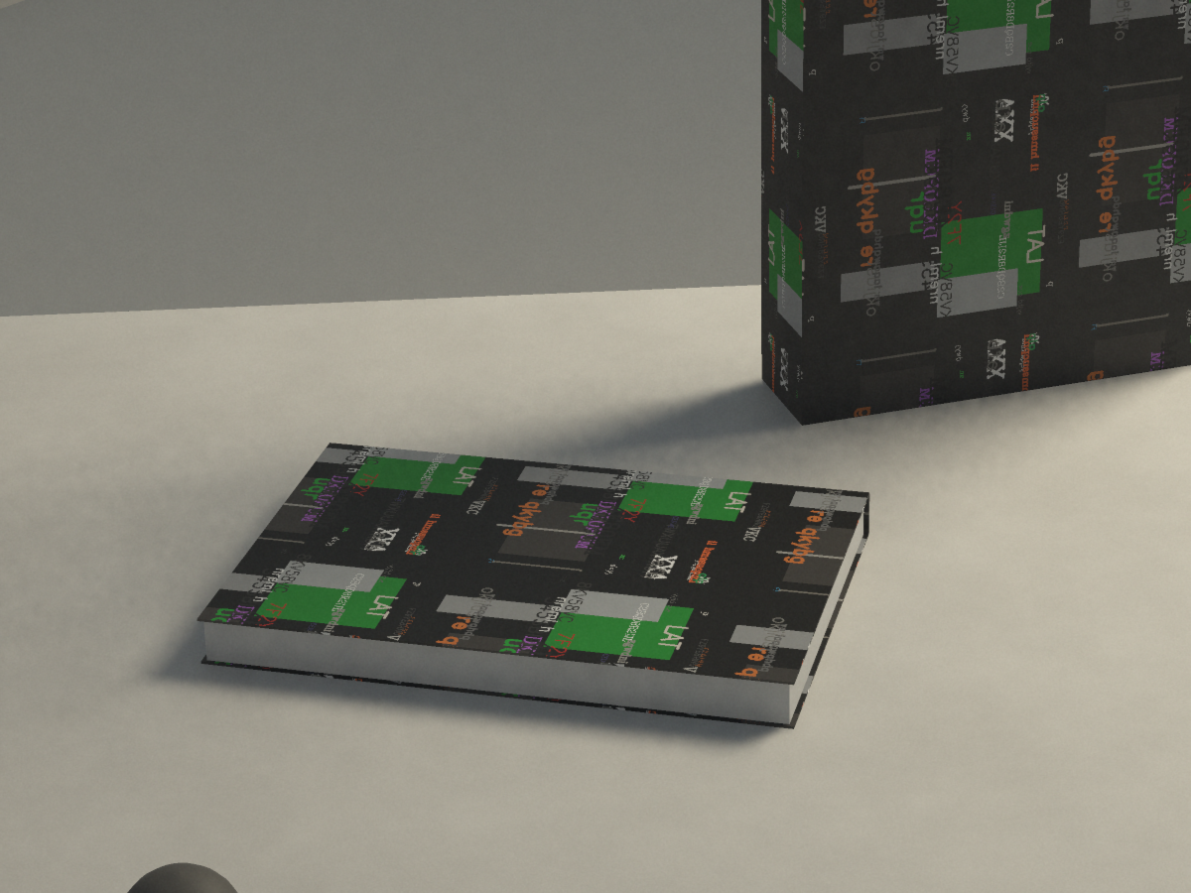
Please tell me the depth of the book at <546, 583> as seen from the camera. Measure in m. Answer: 1.26 m
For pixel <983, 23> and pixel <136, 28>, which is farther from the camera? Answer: Pixel <136, 28>
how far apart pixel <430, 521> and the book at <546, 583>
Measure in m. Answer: 0.07 m
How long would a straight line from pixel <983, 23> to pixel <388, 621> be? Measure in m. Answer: 0.38 m
